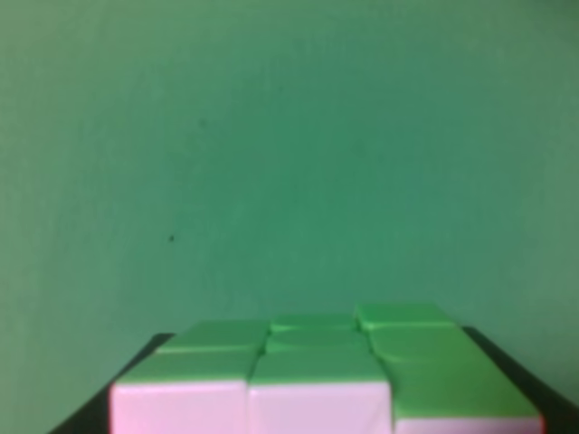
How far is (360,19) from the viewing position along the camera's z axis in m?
0.153

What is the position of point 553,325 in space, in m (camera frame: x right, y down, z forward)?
(0.074, 0.031, 0.157)

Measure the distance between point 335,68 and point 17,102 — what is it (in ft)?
0.283

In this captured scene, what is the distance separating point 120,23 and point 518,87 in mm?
111

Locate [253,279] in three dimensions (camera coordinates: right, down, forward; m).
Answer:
(-0.011, 0.017, 0.153)

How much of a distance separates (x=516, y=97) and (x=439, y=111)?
0.072 ft

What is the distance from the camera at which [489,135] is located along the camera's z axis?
0.155m

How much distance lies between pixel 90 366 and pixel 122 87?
76 mm

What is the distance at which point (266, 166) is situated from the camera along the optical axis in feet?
0.501

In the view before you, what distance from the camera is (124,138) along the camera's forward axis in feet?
0.495

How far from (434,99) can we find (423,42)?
1.6 centimetres

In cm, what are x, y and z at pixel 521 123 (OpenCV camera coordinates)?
(6.4, -2.7, 15.6)

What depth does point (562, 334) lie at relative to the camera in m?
0.157

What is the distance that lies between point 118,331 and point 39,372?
24 mm

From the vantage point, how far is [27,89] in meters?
0.149

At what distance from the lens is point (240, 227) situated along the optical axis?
0.501 feet

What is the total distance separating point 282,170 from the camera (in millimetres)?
153

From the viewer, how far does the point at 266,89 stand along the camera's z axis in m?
0.152
